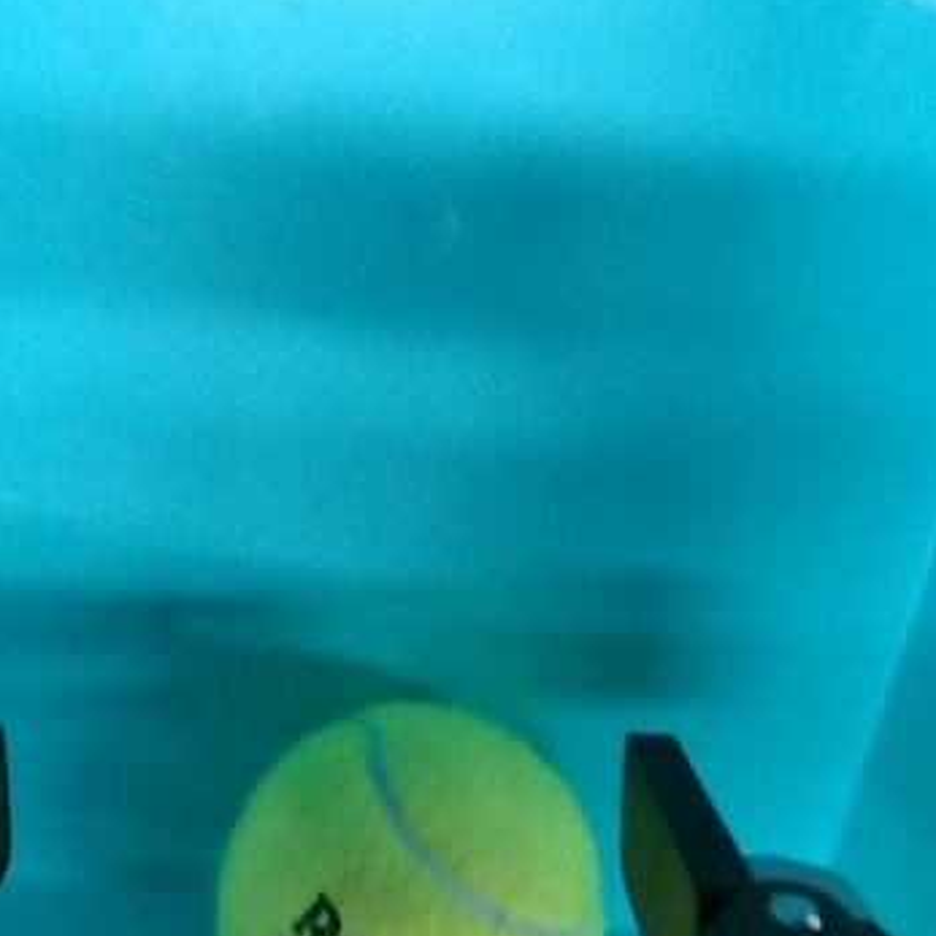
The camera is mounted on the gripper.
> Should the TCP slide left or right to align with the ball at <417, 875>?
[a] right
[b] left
a
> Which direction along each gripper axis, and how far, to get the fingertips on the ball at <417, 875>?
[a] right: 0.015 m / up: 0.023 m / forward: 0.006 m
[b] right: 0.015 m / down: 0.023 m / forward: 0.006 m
b
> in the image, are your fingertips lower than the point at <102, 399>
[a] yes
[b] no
a
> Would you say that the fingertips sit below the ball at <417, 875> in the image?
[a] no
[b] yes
a
